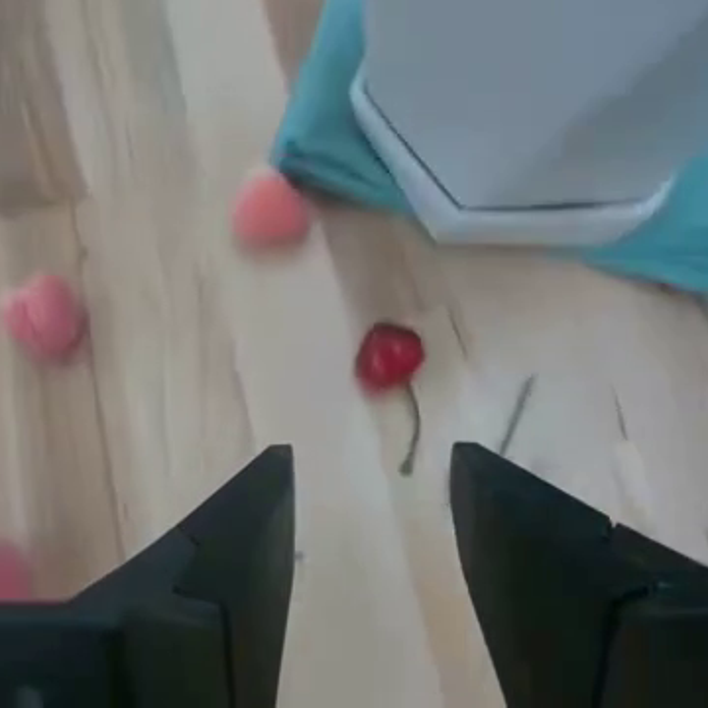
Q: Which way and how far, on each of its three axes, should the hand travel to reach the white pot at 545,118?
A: 5.2 centimeters to the right, 5.6 centimeters up, 8.7 centimeters forward.
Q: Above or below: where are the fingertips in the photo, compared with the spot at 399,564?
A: Above.
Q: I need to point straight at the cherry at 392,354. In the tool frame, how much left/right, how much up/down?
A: 1.6 centimeters to the right, 2.0 centimeters down.
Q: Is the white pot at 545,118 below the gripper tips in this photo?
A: No.
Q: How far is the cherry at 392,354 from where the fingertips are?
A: 11.4 centimeters.
